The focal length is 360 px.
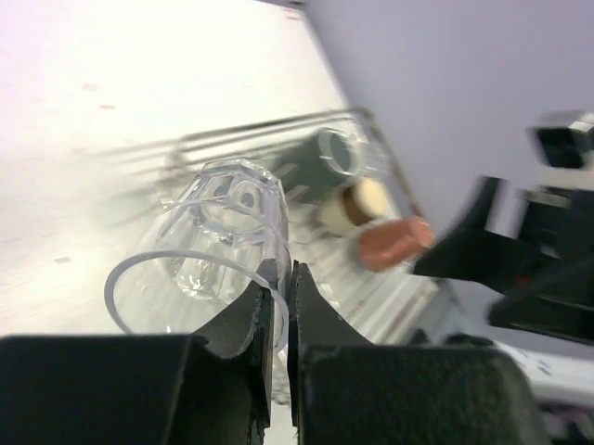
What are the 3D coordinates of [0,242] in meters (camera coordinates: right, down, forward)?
(-0.260, 0.015, 0.307)

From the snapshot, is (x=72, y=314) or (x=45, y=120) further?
(x=45, y=120)

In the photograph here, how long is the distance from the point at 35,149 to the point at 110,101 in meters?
0.10

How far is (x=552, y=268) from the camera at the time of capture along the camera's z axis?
0.24 m

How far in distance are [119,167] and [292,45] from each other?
0.47 metres

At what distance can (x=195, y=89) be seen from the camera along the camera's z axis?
1.680 feet

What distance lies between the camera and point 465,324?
0.86 m

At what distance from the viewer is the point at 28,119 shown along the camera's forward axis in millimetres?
351

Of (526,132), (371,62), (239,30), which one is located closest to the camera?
(239,30)

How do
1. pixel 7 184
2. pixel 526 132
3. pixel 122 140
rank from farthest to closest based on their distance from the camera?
pixel 526 132
pixel 122 140
pixel 7 184

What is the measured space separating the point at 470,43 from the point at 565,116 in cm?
48.8

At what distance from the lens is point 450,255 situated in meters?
0.33

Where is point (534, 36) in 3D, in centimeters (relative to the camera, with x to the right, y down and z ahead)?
(40.6, -33.2, 62.9)

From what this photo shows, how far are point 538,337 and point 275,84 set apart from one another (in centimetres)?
75.6

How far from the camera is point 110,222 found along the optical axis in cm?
37.6

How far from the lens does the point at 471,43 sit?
0.68 m

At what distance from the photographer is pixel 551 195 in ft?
0.98

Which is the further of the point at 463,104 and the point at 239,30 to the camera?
the point at 463,104

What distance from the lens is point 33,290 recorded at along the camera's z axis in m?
0.31

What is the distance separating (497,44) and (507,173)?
24.2cm

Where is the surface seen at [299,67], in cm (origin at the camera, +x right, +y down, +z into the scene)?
(-0.7, -31.4, 71.4)

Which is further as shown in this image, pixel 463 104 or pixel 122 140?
pixel 463 104

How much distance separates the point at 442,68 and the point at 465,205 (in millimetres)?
289
